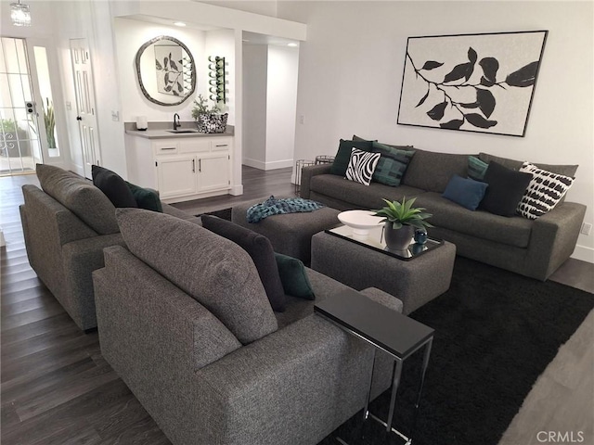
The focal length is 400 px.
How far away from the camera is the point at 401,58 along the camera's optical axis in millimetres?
4832

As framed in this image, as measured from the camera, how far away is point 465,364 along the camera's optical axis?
2.25m

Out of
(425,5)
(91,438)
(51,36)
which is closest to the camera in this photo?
(91,438)

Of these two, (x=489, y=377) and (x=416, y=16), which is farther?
(x=416, y=16)

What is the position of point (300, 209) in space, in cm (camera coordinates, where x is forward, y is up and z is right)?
(350, 11, 3)

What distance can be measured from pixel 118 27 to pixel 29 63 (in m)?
2.30

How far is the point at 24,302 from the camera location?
8.80 ft

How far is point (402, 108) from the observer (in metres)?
4.89

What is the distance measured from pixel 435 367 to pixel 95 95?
5.38m

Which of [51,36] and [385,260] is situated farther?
[51,36]

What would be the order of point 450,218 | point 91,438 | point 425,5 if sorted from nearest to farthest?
1. point 91,438
2. point 450,218
3. point 425,5

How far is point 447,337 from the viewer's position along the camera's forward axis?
2.49 metres

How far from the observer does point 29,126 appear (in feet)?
20.9

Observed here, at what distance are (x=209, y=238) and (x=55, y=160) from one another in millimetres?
6530

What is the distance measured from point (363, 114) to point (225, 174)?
203 centimetres

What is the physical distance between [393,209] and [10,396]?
2.29 meters

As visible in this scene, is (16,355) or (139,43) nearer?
(16,355)

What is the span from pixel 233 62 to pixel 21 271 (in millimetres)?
3403

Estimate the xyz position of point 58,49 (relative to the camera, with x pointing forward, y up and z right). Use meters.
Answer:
(6.09, 2.64, -3.65)

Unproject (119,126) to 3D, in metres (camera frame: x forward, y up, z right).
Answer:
(5.04, 1.21, -2.24)

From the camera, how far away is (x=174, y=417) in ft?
4.91

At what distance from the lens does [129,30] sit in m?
4.95

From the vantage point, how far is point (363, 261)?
272 cm
